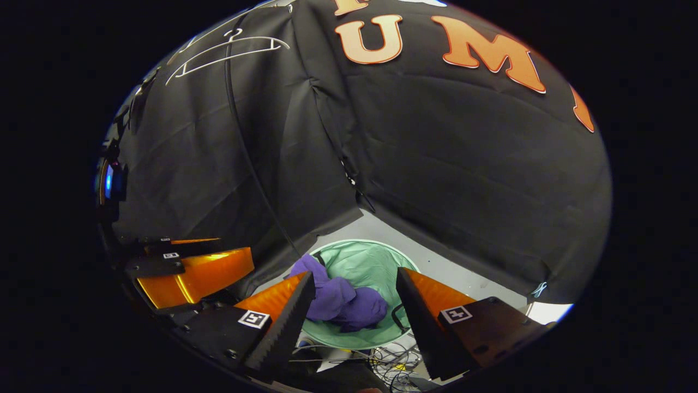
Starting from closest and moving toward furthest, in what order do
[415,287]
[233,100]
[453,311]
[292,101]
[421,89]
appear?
[453,311] → [415,287] → [233,100] → [421,89] → [292,101]

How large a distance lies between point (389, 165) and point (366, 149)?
14.8cm

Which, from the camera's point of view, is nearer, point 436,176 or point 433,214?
point 436,176

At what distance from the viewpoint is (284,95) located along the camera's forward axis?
688 millimetres

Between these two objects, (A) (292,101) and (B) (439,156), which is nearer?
(B) (439,156)

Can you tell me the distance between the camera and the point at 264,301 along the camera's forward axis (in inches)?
3.44

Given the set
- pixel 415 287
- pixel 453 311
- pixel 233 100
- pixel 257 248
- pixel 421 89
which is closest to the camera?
pixel 453 311

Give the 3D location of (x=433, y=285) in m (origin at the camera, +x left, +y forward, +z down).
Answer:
(-0.061, 0.106, 0.071)

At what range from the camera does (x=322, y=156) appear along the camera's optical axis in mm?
926

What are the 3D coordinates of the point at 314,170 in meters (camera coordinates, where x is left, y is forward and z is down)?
(0.201, 0.932, -0.189)

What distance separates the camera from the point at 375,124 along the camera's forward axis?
0.704 meters

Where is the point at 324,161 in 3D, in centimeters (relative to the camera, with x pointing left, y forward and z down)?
(14.8, 94.0, -24.2)

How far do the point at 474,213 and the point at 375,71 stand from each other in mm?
765

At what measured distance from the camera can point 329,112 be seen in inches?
32.27

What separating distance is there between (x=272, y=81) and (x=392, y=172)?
0.796 meters

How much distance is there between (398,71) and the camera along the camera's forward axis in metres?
0.462

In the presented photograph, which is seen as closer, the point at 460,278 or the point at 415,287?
the point at 415,287

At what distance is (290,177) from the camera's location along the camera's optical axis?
88.1 cm

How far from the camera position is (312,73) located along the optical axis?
26.74 inches

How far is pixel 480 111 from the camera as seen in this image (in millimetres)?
378

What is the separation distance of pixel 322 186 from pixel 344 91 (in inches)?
23.78

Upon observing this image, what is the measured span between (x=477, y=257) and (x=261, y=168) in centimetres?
117.5

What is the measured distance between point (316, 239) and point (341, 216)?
22.9 centimetres
